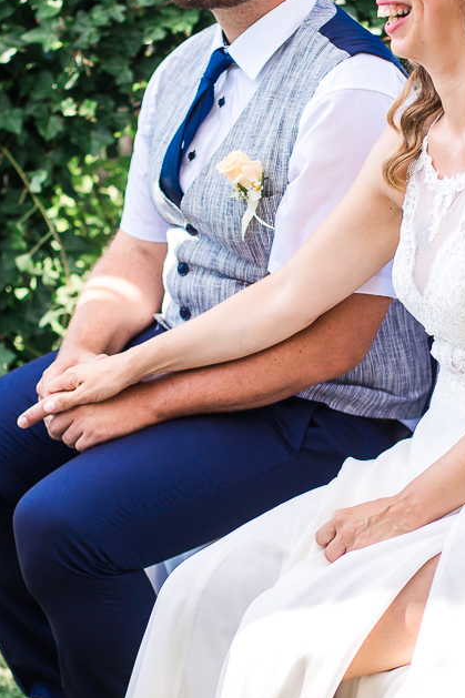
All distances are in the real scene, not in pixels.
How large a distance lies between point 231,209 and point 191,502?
20.8 inches

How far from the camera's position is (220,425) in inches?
89.1

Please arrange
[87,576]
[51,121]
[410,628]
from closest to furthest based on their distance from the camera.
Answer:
[410,628], [87,576], [51,121]

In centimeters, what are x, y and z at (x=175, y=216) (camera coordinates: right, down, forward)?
(-11, -25, 256)

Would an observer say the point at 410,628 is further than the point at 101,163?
No

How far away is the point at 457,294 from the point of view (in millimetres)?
1910

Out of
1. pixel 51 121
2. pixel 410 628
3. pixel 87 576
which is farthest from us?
pixel 51 121

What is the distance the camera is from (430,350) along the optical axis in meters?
2.34

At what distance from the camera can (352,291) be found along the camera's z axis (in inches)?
85.6

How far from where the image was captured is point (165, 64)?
8.69ft

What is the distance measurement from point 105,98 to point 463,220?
5.09 feet

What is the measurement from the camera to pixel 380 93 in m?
2.25

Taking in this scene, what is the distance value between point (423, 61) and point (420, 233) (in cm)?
26

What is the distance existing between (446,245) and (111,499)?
0.67 metres

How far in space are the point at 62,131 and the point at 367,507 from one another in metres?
1.63

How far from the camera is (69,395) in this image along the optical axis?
231 centimetres

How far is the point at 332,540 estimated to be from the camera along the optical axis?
1.95m

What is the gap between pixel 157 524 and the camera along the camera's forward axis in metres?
2.16

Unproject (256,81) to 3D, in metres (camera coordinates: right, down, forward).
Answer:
(0.04, -0.47, 2.38)

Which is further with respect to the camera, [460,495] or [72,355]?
[72,355]

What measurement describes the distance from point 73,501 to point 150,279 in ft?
2.15

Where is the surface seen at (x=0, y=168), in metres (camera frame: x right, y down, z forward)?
(-0.57, -0.44, 3.33)

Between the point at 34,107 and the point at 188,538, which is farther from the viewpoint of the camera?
the point at 34,107
